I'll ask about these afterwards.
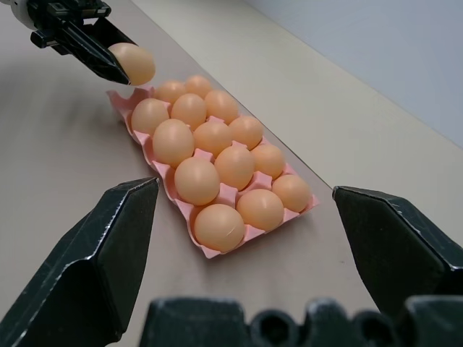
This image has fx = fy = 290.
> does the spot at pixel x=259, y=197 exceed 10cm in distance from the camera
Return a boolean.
True
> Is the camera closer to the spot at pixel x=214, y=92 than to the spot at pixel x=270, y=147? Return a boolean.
False
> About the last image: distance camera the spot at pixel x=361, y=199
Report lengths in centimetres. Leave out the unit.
8.5
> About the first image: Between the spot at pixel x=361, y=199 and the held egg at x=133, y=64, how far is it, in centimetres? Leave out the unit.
26.2
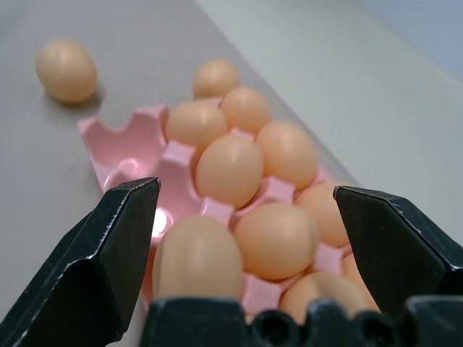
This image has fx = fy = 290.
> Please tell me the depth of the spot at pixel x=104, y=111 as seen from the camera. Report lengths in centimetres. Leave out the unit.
23.1
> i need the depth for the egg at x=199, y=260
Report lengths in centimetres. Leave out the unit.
11.8
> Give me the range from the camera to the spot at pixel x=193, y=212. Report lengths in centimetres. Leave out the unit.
16.0
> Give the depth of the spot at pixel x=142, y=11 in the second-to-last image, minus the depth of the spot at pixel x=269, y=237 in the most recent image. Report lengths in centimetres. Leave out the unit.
49.3
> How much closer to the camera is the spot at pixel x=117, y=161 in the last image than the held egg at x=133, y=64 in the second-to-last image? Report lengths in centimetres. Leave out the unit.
9.4
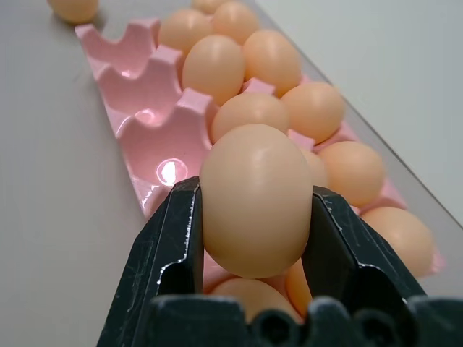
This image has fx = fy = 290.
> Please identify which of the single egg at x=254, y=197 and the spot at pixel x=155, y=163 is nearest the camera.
single egg at x=254, y=197
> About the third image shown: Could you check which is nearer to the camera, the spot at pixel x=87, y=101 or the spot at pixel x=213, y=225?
spot at pixel x=213, y=225
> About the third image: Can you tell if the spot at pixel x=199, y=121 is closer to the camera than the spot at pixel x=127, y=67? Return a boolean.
True
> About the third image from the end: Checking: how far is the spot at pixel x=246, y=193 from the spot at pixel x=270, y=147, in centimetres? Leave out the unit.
6.9
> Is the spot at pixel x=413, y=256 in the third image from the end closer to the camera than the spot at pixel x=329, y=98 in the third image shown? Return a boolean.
True
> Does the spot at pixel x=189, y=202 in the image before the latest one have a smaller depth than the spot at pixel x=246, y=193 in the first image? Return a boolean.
True
